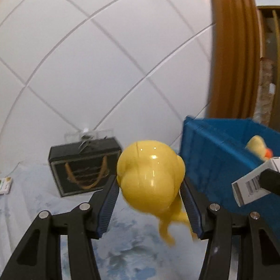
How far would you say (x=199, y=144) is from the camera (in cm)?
41.7

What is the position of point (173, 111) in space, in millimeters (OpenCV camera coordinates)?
(194, -163, 814)

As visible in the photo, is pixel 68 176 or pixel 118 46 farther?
pixel 118 46

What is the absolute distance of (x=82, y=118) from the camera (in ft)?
2.15

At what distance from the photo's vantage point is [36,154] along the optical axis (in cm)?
62.4

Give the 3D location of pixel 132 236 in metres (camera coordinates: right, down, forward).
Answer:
(-0.026, 0.296, 0.372)

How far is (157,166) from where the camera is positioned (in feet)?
0.27

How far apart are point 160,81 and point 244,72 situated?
2.057 ft

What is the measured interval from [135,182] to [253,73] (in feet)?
3.96

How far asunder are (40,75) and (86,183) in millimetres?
529

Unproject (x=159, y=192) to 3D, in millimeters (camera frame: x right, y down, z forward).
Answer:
(11, 30, 78)

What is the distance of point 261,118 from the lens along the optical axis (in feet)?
3.07

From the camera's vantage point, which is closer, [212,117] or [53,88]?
[53,88]

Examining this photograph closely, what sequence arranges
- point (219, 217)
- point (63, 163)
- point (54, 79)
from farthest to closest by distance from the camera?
point (54, 79), point (63, 163), point (219, 217)

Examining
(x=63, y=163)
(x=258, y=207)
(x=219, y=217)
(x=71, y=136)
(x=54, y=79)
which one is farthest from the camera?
(x=71, y=136)

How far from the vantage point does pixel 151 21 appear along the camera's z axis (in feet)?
1.82

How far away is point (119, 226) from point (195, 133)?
1.274 ft

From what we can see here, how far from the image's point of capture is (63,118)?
620mm

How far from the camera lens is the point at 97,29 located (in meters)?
0.50

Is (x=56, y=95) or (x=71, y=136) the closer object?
(x=56, y=95)

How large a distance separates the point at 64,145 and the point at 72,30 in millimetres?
520

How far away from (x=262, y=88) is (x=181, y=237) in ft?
4.34

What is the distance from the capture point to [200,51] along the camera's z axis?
708mm
